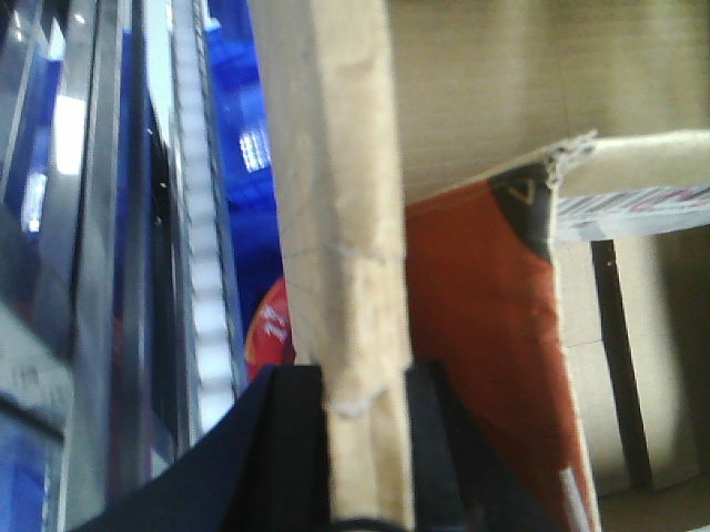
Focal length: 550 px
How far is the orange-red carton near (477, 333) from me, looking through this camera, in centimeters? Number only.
12.9

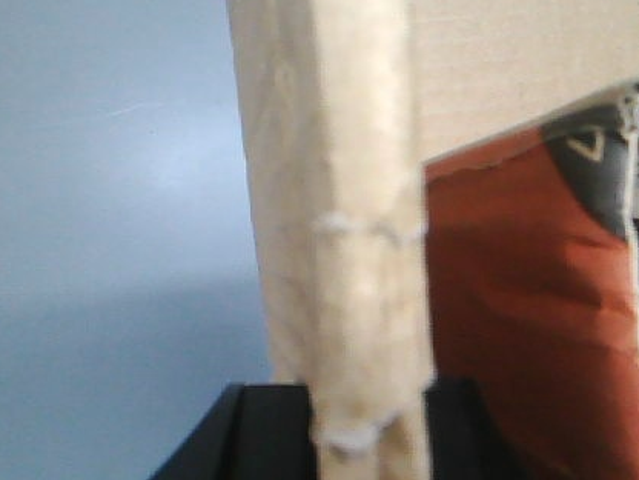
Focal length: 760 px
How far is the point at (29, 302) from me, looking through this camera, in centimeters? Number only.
112.2

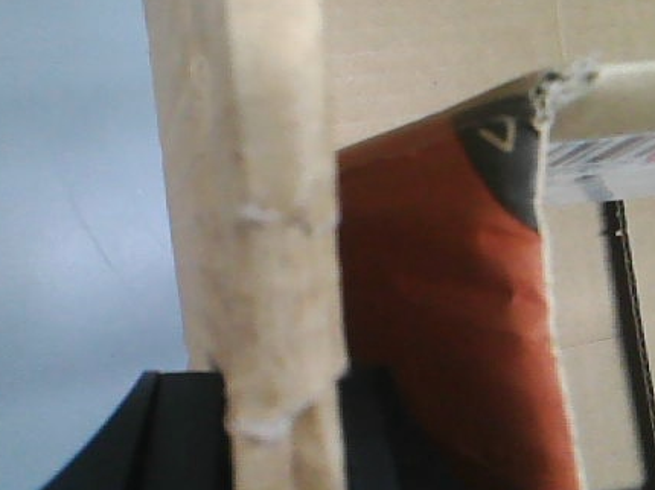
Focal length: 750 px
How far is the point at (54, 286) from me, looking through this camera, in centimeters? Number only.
102.1

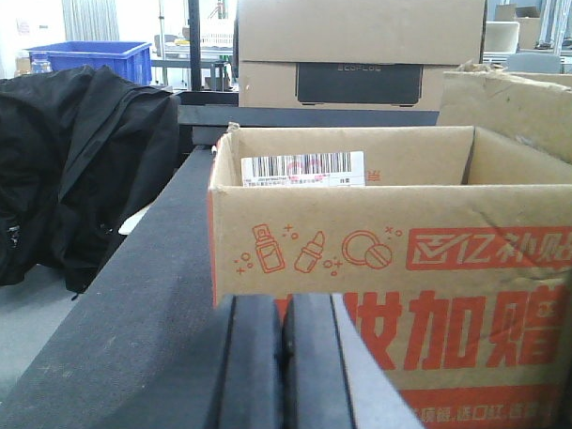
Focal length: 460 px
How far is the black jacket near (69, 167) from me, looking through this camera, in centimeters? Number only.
92.5

